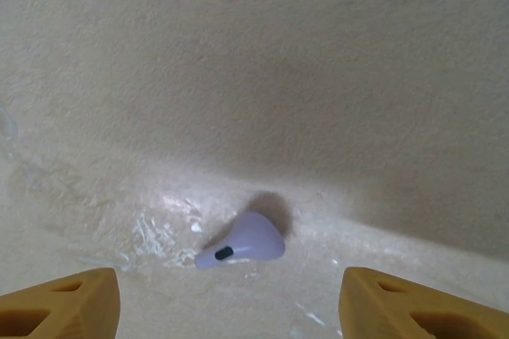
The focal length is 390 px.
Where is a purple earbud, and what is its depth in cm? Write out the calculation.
Position in the image: (244, 242)
Opposite edges: (235, 219), (240, 260)
Apparent size = sqrt((240 - 235)^2 + (260 - 219)^2) = 41 px
True size: about 1.2 cm
Depth = focal length * true size / apparent size = 390 * 1.2 / 41 = 11.4 cm
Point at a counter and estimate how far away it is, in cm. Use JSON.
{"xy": [210, 31], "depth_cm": 10.8}
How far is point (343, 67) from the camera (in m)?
0.10
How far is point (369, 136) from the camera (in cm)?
10.2
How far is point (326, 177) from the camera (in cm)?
10.9
